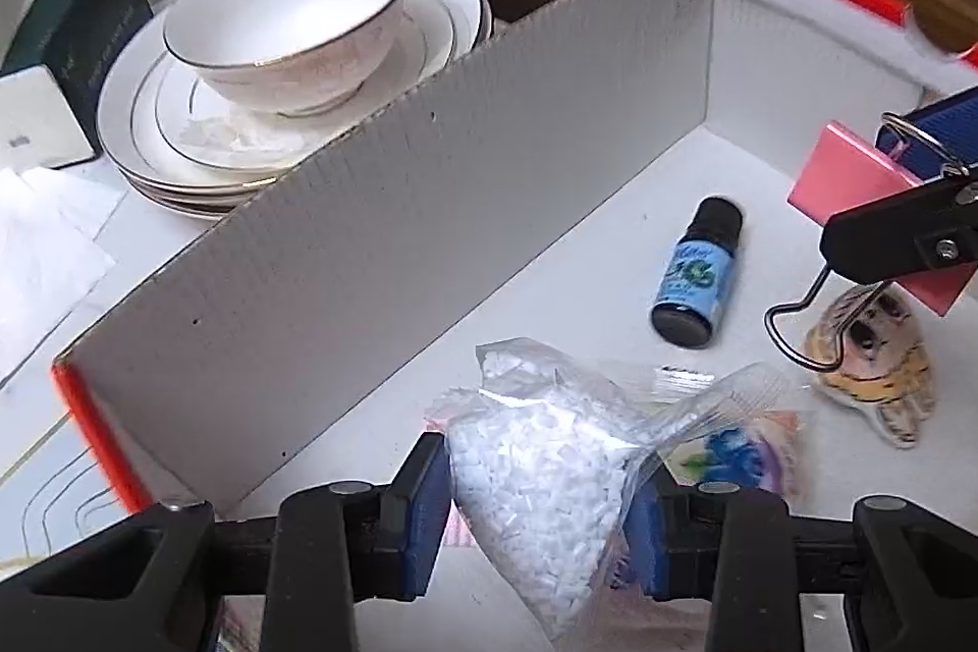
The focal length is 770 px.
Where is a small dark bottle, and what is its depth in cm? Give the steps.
Position in the image: (691, 295)
Endpoints: (670, 261), (728, 281)
Size in the image = sqrt((728 - 670)^2 + (281 - 261)^2) = 61 px
Real size ≈ 2.2 cm
Distance from the camera = focal length * real size / size in the image = 770 * 2.2 / 61 = 27.8 cm
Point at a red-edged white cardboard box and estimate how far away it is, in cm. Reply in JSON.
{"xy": [521, 195], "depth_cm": 28.5}
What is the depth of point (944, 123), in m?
0.171
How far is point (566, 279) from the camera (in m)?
0.306
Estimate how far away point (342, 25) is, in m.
0.346
